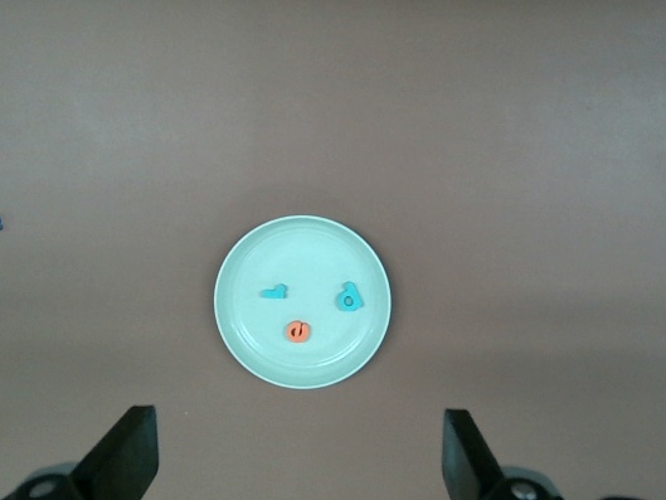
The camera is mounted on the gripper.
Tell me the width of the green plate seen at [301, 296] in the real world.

0.199 meters.

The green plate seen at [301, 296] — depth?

0.566 meters.

